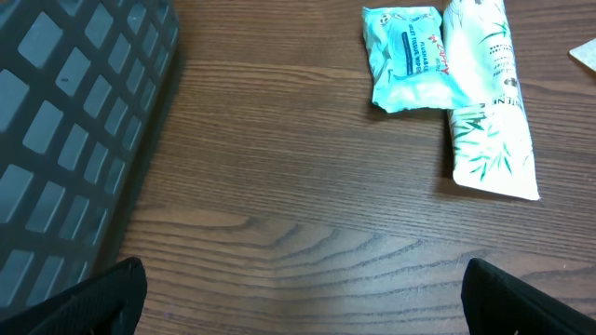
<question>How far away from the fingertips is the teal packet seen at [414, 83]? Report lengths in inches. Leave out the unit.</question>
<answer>8.3</answer>
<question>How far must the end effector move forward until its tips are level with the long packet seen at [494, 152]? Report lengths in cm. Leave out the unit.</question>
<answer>13.6</answer>
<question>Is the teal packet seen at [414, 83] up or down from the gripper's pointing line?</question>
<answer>up</answer>
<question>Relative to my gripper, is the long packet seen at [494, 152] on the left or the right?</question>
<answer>right</answer>
